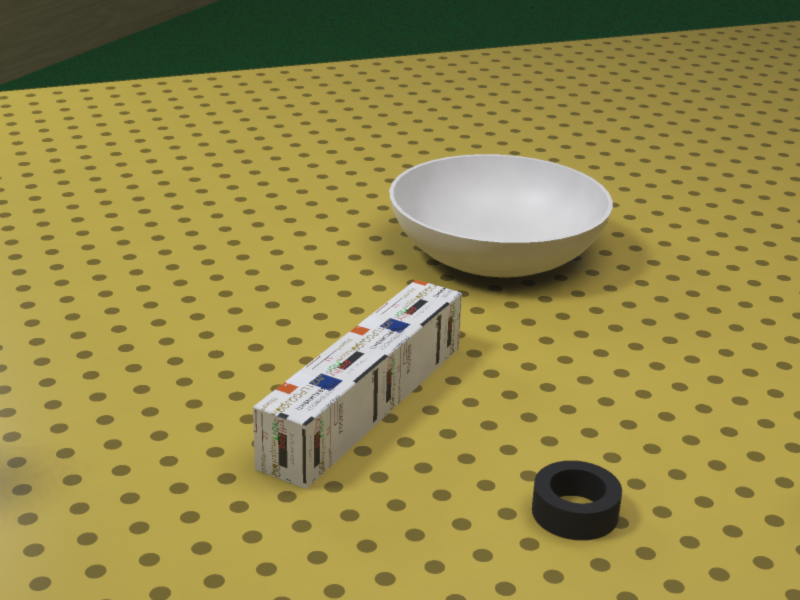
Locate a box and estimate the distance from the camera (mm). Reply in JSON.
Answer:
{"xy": [355, 383], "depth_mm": 734}

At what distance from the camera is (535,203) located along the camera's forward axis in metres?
1.042

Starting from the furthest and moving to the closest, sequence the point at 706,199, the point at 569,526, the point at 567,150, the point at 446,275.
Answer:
the point at 567,150
the point at 706,199
the point at 446,275
the point at 569,526

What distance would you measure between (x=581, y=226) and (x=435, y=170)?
134 mm

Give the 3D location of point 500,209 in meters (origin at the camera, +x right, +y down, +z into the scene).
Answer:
(0.086, -0.078, 1.047)

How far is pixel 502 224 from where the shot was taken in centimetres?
103.9

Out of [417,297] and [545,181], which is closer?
[417,297]

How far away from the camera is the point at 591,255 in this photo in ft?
3.290

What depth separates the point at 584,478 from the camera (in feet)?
2.323

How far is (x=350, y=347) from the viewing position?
0.770 m

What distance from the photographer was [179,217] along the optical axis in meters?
1.047

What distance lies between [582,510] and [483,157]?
44.7 centimetres

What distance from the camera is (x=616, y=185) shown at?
1.137 meters

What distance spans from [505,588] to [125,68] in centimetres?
397.4

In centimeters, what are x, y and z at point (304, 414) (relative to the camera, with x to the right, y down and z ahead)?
(-5.5, 6.6, 70.1)

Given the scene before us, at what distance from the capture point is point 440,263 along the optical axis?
0.982 metres

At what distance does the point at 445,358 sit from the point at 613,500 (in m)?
0.199

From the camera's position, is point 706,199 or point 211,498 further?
point 706,199
